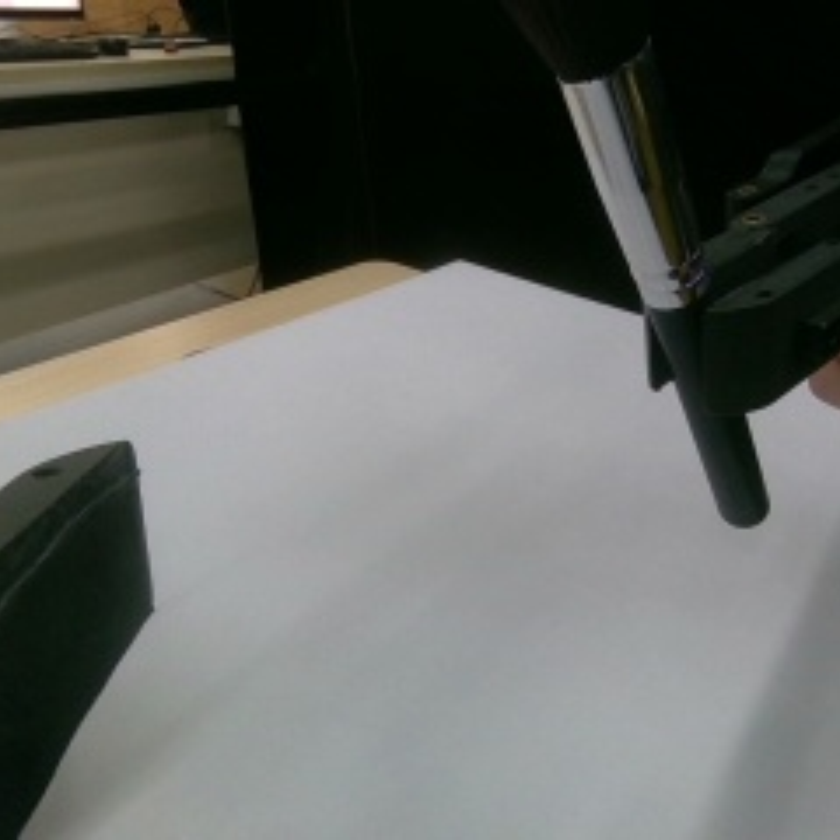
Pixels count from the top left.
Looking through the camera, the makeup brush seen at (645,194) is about 0.120 metres away.
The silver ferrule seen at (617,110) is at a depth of 0.111 metres.
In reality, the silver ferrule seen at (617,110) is 0.013 metres wide.
